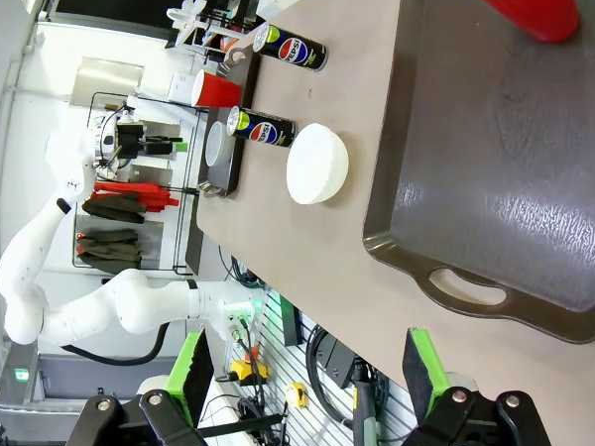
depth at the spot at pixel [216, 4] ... 8.9 ft.
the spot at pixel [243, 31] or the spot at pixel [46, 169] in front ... The spot at pixel [243, 31].
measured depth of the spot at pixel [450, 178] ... 1.1 ft.
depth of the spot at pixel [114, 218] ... 12.0 ft.
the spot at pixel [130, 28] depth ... 11.5 ft.
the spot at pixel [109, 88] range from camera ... 11.8 ft.
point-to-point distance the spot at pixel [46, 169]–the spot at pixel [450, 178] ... 14.7 ft.
